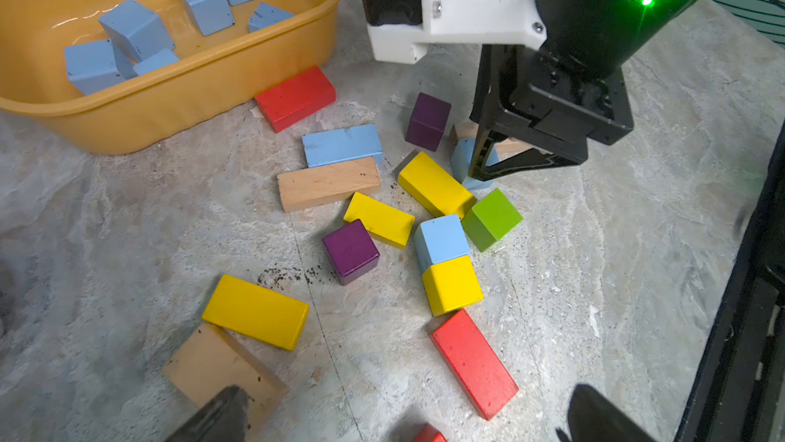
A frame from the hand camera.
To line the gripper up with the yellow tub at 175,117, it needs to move 16.8 centimeters to the left.
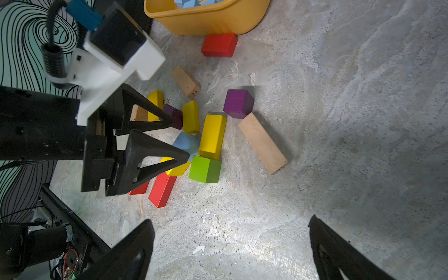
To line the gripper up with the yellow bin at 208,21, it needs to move 3.3 centimeters to the left.
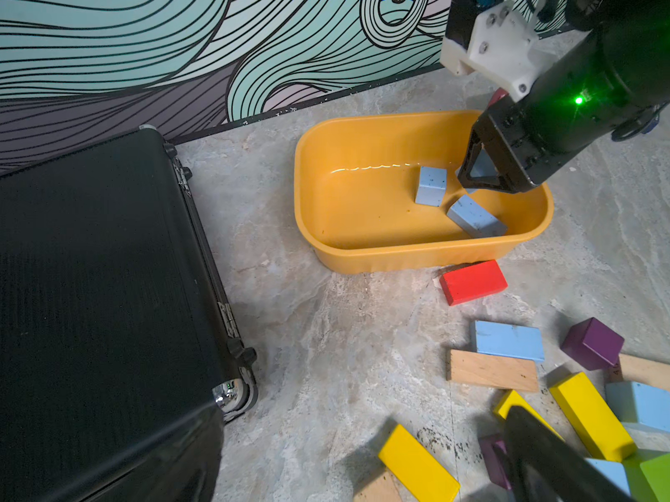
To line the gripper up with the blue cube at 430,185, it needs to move 7.5 centimeters to the right.
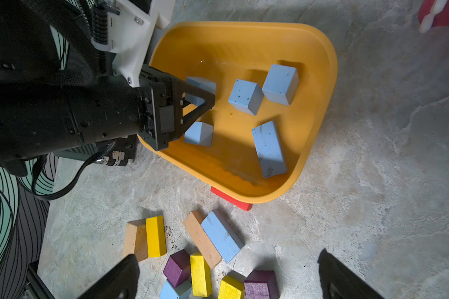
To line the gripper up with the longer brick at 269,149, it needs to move 5.2 centimeters to the right.
